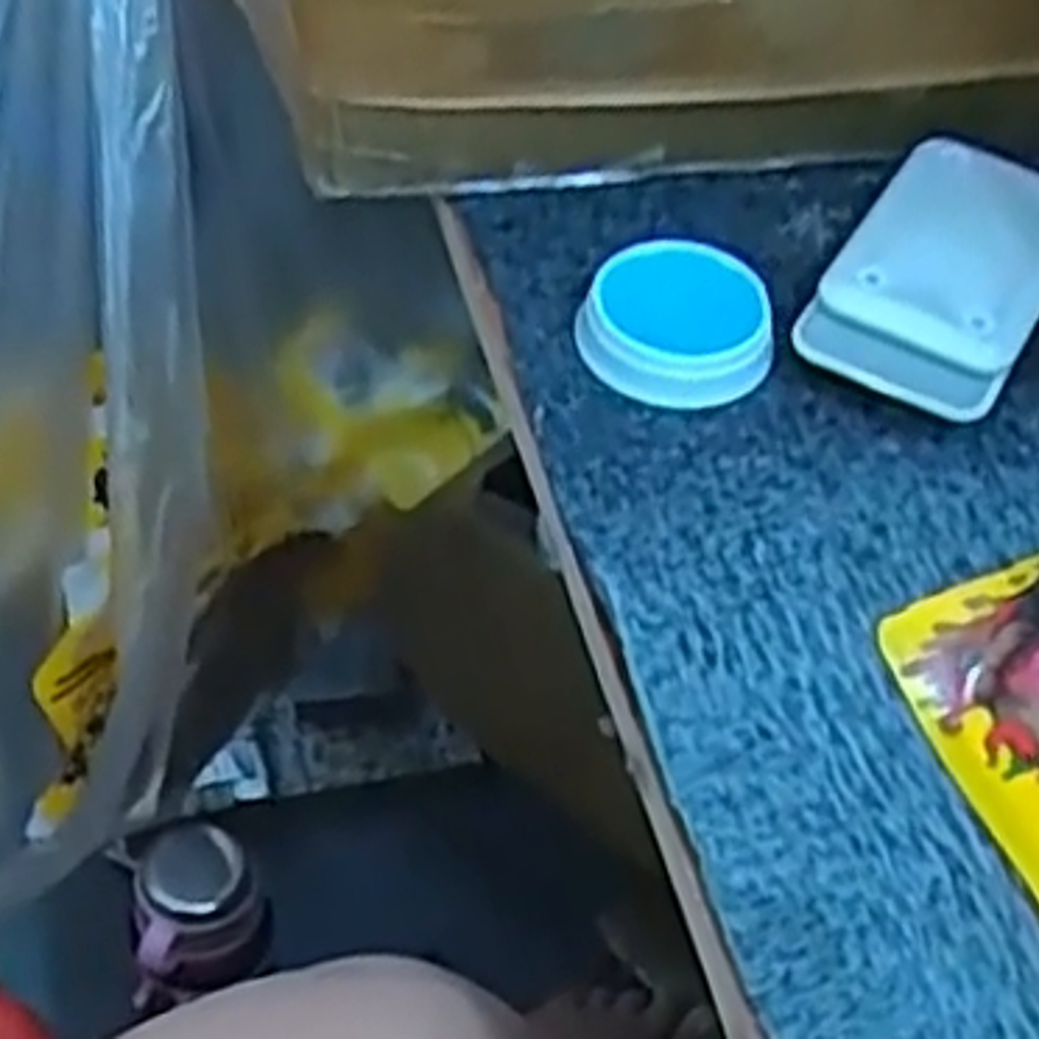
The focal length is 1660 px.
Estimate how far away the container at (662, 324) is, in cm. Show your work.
Endpoints: (573, 324), (773, 324)
True size ≈ 6.4 cm
Size in pixels = 773 - 573 = 200 px
Distance from the camera = focal length * true size / size in pixels = 1660 * 6.4 / 200 = 53.1 cm
